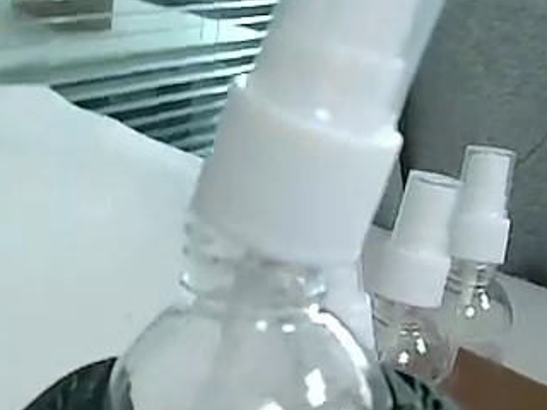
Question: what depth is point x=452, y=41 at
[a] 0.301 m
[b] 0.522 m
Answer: b

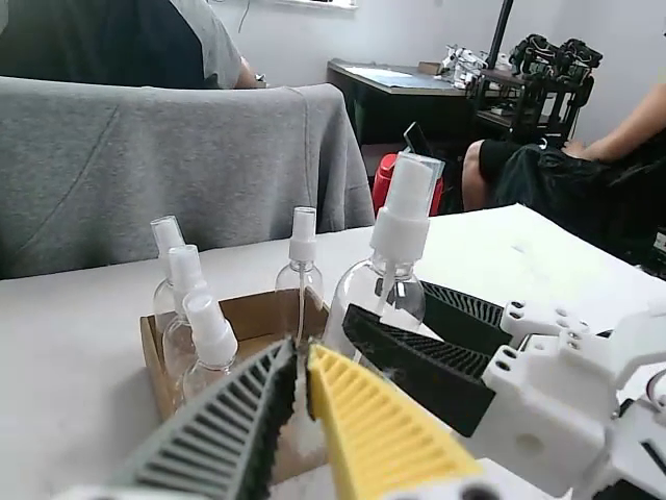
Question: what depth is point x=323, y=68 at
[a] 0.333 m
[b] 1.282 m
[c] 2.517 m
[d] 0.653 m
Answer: c

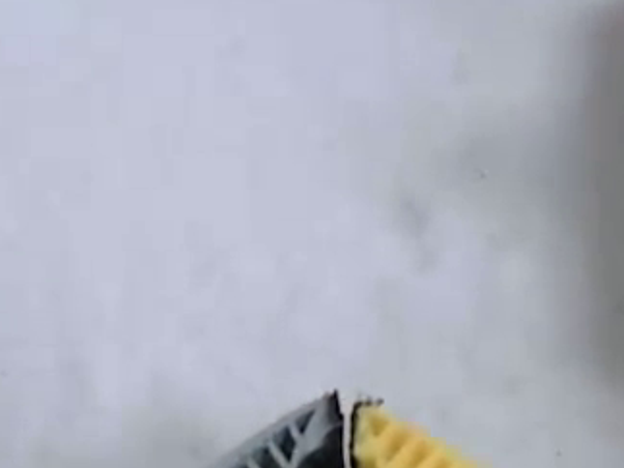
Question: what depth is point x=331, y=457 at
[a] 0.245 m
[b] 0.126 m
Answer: b

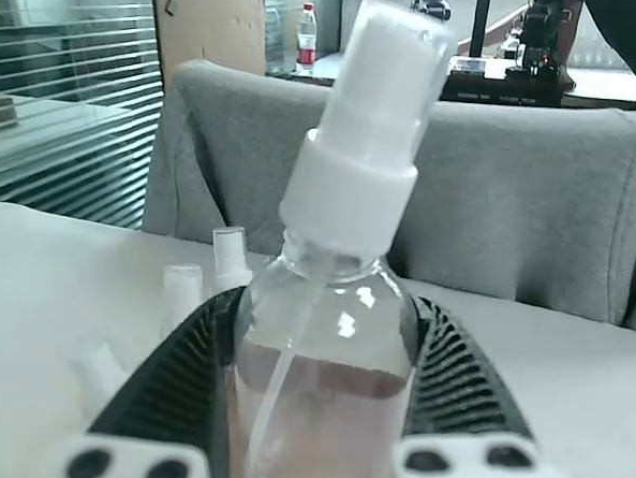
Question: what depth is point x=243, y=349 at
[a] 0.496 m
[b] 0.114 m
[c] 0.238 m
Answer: b

